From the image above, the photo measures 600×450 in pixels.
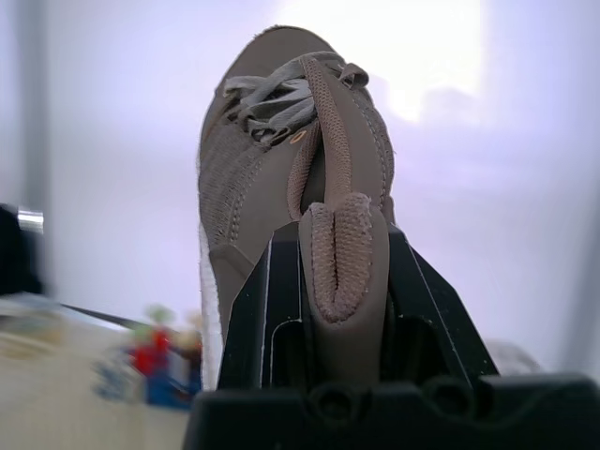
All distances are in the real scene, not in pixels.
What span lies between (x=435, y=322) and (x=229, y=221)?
0.249 ft

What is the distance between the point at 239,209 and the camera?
0.379 ft

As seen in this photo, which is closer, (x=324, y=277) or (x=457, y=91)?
(x=324, y=277)

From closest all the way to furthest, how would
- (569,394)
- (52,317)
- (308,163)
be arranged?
(569,394), (308,163), (52,317)

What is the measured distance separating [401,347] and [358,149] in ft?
0.173

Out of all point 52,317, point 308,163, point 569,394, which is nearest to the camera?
point 569,394

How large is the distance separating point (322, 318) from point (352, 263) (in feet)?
0.036

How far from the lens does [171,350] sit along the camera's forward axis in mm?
575

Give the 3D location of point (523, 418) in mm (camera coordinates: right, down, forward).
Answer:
(28, 25, 47)

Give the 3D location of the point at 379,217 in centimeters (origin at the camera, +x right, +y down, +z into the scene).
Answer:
(1.4, -0.1, 6.9)

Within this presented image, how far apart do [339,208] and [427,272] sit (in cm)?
2.0

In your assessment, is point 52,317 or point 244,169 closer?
point 244,169

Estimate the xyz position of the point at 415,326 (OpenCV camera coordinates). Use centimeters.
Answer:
(1.8, 1.6, 5.9)

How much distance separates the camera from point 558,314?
812mm

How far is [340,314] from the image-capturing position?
2.42 inches

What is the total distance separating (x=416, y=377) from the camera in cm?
5.9

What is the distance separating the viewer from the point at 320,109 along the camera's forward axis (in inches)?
4.12

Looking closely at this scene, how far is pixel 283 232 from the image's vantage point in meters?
0.081

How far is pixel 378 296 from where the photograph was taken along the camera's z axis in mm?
62

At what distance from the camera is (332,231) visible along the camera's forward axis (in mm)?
70

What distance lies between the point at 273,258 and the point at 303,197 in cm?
3.5

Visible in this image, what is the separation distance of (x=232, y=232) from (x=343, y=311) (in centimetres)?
6.2

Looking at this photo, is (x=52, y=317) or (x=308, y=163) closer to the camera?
(x=308, y=163)
